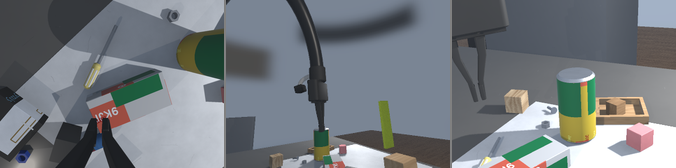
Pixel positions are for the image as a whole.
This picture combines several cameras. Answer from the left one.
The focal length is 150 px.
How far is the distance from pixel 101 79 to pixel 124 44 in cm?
7.0

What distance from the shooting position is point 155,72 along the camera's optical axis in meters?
0.240

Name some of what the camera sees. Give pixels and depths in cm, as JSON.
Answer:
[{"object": "screwdriver", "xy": [97, 65], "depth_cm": 24.1}, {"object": "can", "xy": [203, 53], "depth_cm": 19.3}, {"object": "box", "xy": [129, 99], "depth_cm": 23.7}, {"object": "nut", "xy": [176, 14], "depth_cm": 24.4}, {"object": "block", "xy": [65, 141], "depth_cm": 22.4}]

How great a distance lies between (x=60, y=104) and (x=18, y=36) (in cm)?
12.6

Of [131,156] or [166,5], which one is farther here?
[131,156]

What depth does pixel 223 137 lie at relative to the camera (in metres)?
0.314

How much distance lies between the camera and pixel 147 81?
233 millimetres

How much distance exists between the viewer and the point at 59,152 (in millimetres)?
227

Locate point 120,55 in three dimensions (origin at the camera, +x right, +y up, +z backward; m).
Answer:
(0.014, 0.048, -0.255)

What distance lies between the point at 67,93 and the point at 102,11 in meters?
0.146

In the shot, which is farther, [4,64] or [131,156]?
[131,156]

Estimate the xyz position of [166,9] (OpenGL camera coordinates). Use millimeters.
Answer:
(88, 121, -245)

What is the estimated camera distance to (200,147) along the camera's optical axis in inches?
12.36

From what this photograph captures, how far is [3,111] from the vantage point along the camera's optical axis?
8.90 inches

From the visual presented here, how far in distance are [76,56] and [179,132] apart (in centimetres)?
24.3

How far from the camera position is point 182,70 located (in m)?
0.272

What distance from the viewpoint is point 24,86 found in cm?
25.1

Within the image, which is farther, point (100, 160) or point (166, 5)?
point (100, 160)
